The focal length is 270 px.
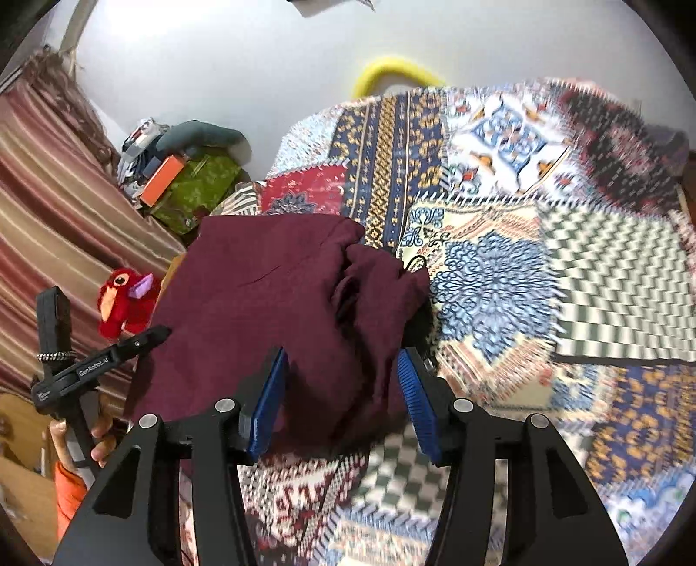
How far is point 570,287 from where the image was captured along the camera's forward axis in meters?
0.154

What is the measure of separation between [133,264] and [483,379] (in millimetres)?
1771

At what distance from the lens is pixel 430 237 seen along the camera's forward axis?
0.253 metres

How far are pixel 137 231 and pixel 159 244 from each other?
0.175 metres

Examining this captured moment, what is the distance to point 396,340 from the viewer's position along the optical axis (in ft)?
0.535

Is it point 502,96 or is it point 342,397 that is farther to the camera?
point 502,96

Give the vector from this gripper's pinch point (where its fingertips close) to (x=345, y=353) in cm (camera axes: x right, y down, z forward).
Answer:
(0.2, 0.1, 2.2)

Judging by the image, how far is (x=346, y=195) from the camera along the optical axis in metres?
0.342

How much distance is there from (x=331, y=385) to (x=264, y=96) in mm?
1382

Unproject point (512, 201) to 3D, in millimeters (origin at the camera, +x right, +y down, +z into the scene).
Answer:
(182, -91, 231)

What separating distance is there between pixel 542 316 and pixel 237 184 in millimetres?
1619

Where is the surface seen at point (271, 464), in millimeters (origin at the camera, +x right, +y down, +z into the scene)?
(-69, 177, 222)

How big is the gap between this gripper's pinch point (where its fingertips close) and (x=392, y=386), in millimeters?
48

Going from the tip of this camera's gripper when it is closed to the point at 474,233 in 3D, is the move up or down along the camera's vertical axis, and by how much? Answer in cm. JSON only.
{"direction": "up", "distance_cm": 8.9}

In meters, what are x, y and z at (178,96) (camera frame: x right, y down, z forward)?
(-0.908, -1.077, 1.014)

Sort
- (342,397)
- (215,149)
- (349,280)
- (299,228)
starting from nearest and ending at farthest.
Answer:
(342,397) → (349,280) → (299,228) → (215,149)

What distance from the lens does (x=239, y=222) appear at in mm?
275

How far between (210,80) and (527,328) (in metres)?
1.552

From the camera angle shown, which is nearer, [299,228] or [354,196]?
[299,228]

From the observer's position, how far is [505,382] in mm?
155

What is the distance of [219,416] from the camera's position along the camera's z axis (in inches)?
2.83

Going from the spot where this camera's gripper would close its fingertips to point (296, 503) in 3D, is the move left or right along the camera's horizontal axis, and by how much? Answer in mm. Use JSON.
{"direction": "left", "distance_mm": 42}

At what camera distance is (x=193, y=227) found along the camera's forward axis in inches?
54.26

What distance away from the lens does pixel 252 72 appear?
0.908 meters

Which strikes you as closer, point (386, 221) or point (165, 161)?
point (386, 221)

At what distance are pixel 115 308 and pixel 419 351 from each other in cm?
109.0

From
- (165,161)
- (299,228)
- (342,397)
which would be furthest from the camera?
(165,161)
